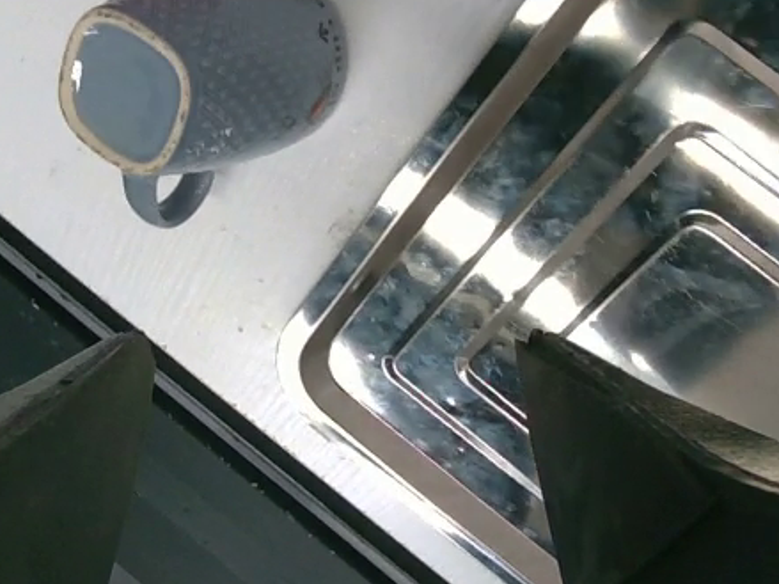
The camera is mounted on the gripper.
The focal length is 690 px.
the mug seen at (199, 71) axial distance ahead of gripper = 3 inches
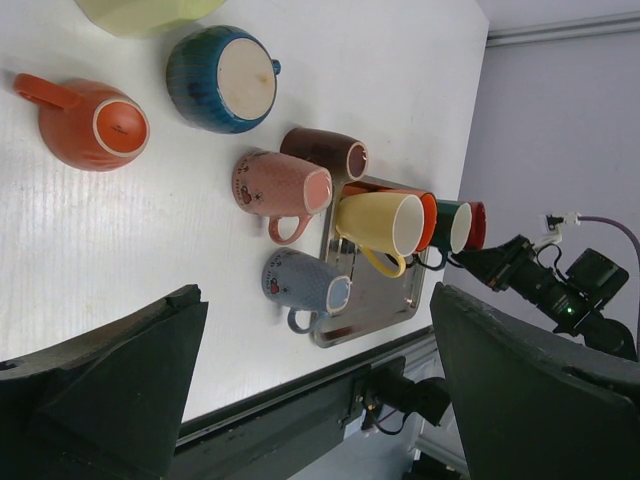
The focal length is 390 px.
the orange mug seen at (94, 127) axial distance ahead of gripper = 5 inches
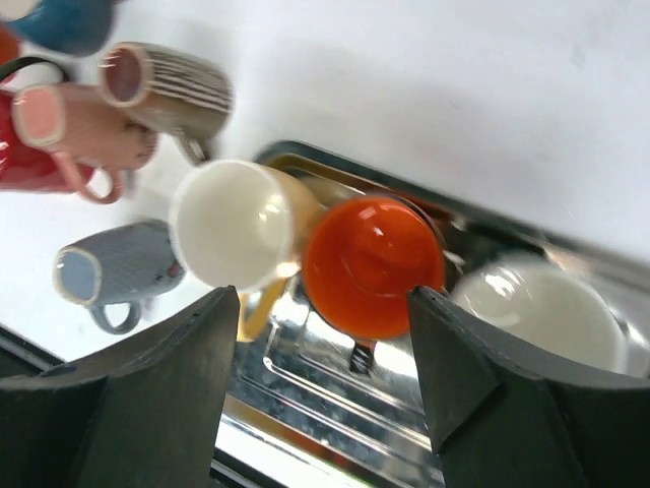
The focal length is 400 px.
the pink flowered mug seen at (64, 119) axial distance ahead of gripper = 7 inches
